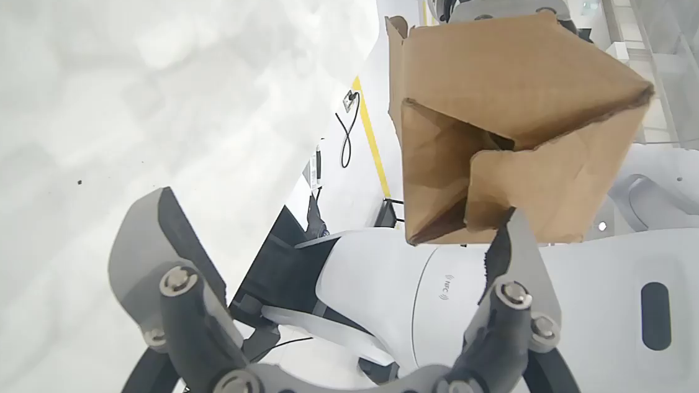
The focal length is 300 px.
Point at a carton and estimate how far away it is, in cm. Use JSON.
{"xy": [518, 111], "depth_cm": 10.0}
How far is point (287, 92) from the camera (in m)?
0.40
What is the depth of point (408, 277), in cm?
45.4
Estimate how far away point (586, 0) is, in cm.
442.5
